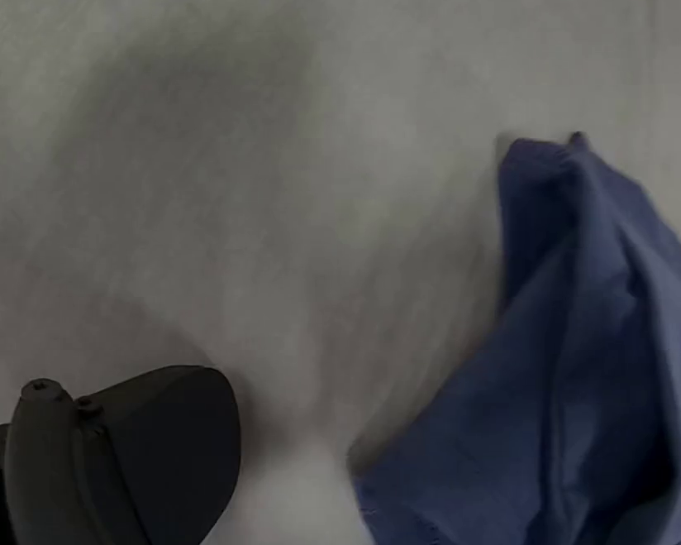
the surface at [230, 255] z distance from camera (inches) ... 4.2
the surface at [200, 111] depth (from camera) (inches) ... 4.1
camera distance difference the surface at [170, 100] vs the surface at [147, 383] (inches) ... 0.8
